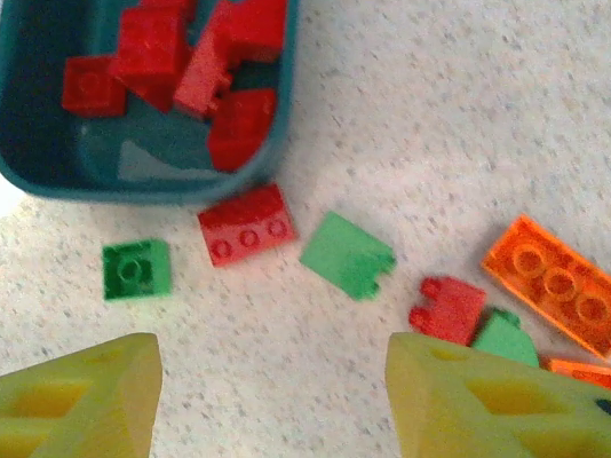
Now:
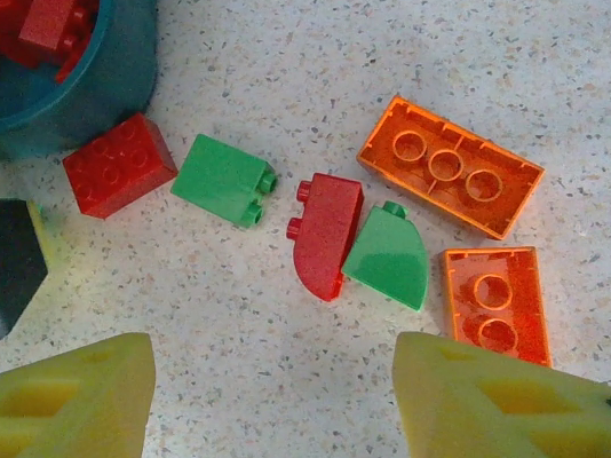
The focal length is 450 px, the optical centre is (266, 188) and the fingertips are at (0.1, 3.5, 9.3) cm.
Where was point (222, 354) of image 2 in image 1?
[327, 407]
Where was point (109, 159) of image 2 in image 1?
[245, 224]
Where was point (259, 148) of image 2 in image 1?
[378, 227]
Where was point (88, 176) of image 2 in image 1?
[223, 235]
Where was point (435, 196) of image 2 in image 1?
[547, 310]
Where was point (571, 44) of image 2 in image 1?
out of view
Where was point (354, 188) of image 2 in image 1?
[480, 296]
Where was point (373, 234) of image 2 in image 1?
[493, 339]
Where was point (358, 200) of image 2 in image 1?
[481, 307]
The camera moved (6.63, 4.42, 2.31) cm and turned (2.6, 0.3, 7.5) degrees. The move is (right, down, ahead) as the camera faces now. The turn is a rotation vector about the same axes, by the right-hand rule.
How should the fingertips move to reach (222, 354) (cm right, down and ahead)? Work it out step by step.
Match in image 1: (327, 407)
Lens distortion: small
With the camera's turn undone = (327, 407) rotated by (-2.6, -0.3, -7.5) degrees = (356, 423)
Shift in x = 356 - 222 = 134 px
Pixels from centre = 356 - 266 = 90 px
Depth = (focal length · move right - pixels from centre · move ahead) / shift = (450 · 6.63 - 90 · 2.31) / 134 = (2983.5 - 207.9) / 134 = 2775.6 / 134 = 20.7 cm
Right of the camera = (x - centre x) · depth / focal length = (222 - 266) · 20.7 / 450 = -2.0 cm
Down from the camera = (y - centre y) · depth / focal length = (354 - 188) · 20.7 / 450 = 7.6 cm
From the fingertips = (right, down, depth) - fingertips = (-2.0, 7.6, 20.7) - (0.1, 3.5, 9.3) = (-2.1, 4.1, 11.4) cm
Would the fingertips close on that exact spot? no
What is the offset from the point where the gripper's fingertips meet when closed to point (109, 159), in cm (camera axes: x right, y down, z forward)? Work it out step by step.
Match in image 1: (245, 224)
Lens distortion: small
With the camera's turn undone = (245, 224) rotated by (-2.6, -0.3, -7.5) degrees = (249, 247)
Shift in x = 249 - 109 = 140 px
Pixels from centre = 249 - 266 = -17 px
Depth = (focal length · move right - pixels from centre · move ahead) / shift = (450 · 6.63 - (-17) · 2.31) / 140 = (2983.5 - (-39.27)) / 140 = 3022.77 / 140 = 21.6 cm
Right of the camera = (x - centre x) · depth / focal length = (109 - 266) · 21.6 / 450 = -7.5 cm
Down from the camera = (y - centre y) · depth / focal length = (159 - 188) · 21.6 / 450 = -1.4 cm
From the fingertips = (right, down, depth) - fingertips = (-7.5, -1.4, 21.6) - (0.1, 3.5, 9.3) = (-7.6, -4.9, 12.3) cm
Would the fingertips close on that exact spot? no
